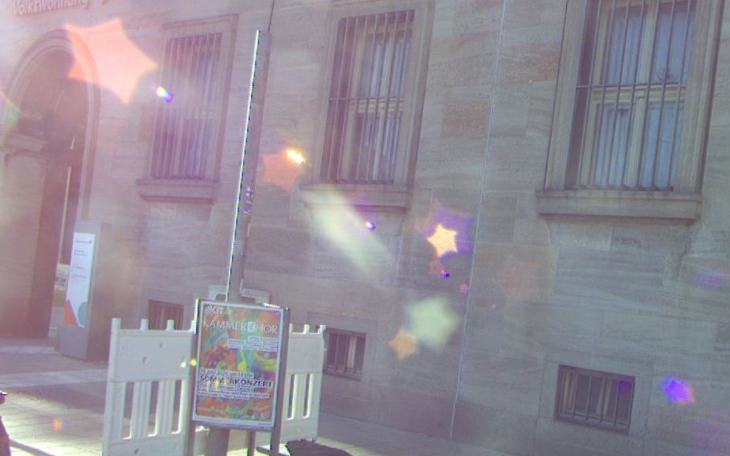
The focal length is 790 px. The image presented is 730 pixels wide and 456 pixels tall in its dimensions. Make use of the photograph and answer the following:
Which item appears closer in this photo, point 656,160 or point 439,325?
point 656,160

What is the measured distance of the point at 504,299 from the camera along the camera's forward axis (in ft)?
26.3

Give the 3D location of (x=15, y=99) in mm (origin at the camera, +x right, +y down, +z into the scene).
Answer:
(-5779, -2013, 15314)

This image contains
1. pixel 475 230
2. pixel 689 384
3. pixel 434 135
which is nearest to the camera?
pixel 689 384

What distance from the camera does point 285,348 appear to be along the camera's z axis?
19.7ft

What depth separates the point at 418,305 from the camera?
8751mm

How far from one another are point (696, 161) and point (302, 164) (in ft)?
16.6

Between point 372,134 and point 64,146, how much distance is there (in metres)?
8.36

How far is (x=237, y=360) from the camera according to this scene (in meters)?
6.00

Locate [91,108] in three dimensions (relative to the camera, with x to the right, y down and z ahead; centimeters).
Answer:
(-409, -170, 1361)

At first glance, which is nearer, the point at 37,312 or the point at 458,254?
the point at 458,254

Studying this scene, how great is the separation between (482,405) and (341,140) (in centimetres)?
382

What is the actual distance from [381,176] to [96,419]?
3880 millimetres

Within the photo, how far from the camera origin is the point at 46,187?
1601 centimetres

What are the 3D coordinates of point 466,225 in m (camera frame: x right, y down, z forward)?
(1.08, -0.04, 8.47)

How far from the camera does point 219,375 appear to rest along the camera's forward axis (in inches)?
237

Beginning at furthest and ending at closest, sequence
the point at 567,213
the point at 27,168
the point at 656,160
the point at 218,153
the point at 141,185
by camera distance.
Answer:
1. the point at 27,168
2. the point at 141,185
3. the point at 218,153
4. the point at 567,213
5. the point at 656,160

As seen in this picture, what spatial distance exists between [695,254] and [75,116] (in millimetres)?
12781

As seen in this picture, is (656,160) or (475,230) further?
(475,230)

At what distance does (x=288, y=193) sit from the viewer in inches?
408

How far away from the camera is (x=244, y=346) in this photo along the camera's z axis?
6.01 meters

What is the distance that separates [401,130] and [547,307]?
278 cm

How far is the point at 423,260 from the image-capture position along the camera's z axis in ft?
28.8
